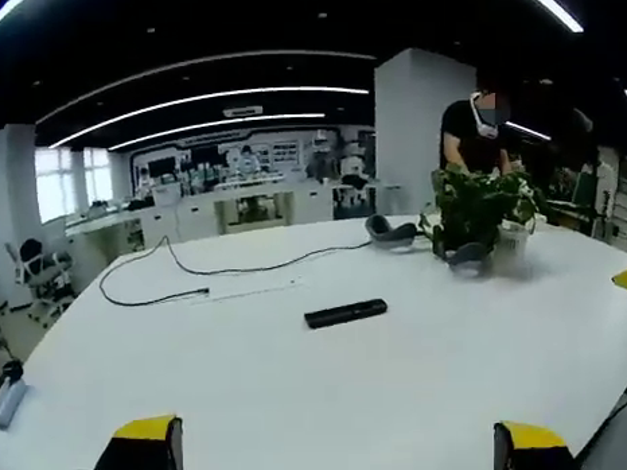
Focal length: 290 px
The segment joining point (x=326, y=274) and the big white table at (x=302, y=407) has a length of 41 cm.
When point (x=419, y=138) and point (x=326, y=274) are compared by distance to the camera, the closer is point (x=326, y=274).
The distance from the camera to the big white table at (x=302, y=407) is 29 cm.
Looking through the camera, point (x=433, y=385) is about 30 cm away.
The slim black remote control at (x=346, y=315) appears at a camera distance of 48 cm.
